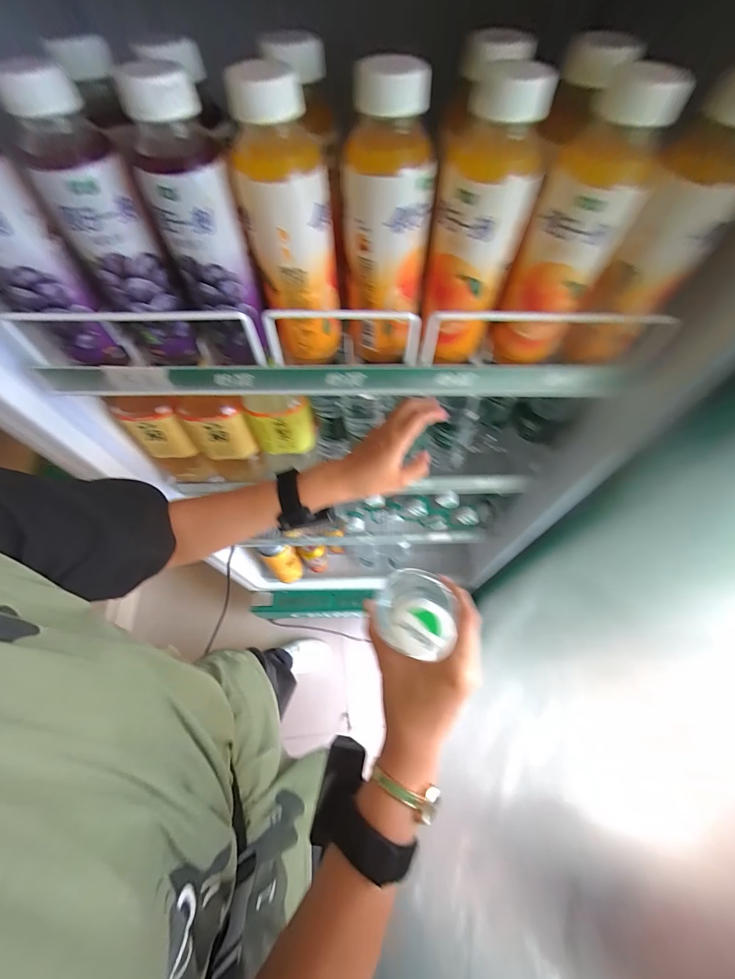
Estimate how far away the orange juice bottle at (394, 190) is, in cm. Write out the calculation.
Edge pixels: (388, 53), (388, 363)
Actual size ≈ 24.5 cm
Apparent size = 363 - 53 = 310 px
Focal length ≈ 350 px
Depth = focal length * actual size / apparent size = 350 * 24.5 / 310 = 27.7 cm
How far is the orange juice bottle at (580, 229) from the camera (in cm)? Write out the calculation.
Edge pixels: (658, 61), (507, 363)
Actual size ≈ 26.3 cm
Apparent size = sqrt((658 - 507)^2 + (363 - 61)^2) = 338 px
Depth = focal length * actual size / apparent size = 350 * 26.3 / 338 = 27.2 cm
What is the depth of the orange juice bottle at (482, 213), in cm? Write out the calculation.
Edge pixels: (507, 60), (463, 363)
Actual size ≈ 24.7 cm
Apparent size = sqrt((507 - 463)^2 + (363 - 60)^2) = 306 px
Depth = focal length * actual size / apparent size = 350 * 24.7 / 306 = 28.3 cm
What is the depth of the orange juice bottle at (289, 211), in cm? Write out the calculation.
Edge pixels: (260, 59), (311, 364)
Actual size ≈ 24.4 cm
Apparent size = sqrt((311 - 260)^2 + (364 - 59)^2) = 309 px
Depth = focal length * actual size / apparent size = 350 * 24.4 / 309 = 27.6 cm
